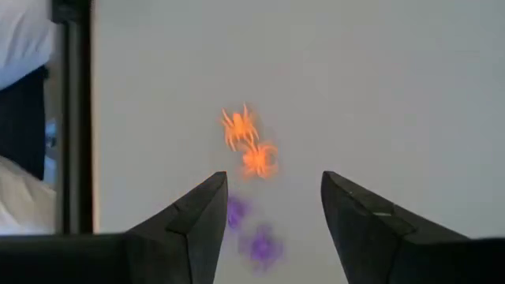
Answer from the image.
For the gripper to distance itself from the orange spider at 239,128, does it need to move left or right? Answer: right
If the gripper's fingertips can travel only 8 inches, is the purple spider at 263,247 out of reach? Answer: no
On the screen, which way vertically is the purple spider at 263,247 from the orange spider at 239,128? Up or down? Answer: down
